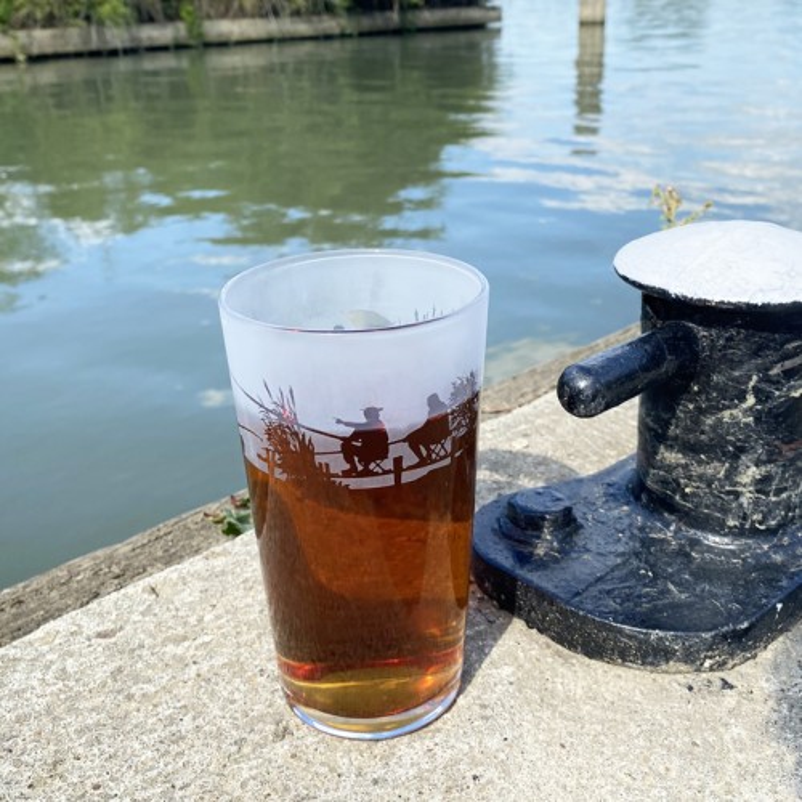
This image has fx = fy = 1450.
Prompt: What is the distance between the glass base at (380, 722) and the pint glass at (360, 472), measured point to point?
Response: I get 103 millimetres.

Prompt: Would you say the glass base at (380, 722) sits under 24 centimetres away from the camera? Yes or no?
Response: No

